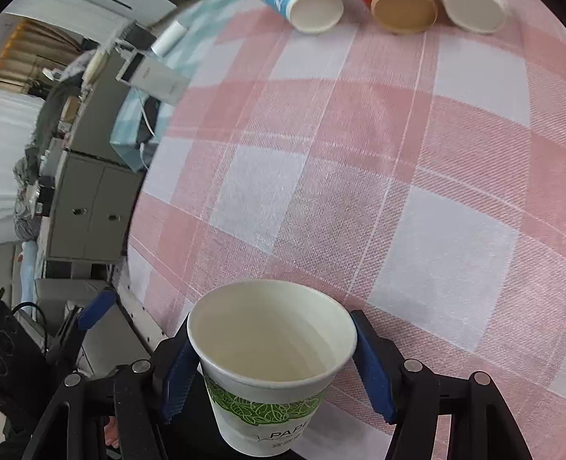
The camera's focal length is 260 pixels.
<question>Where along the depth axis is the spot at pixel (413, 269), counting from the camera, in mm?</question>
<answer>About 134 millimetres.</answer>
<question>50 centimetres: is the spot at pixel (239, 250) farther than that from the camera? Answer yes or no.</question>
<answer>No.</answer>
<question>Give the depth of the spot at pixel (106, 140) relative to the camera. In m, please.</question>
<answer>About 0.780 metres.</answer>
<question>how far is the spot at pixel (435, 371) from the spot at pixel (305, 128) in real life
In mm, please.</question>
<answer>About 192 millimetres.</answer>
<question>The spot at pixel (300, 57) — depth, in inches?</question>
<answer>About 8.0 inches.</answer>
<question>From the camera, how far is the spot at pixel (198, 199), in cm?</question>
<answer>About 23.8 centimetres.</answer>
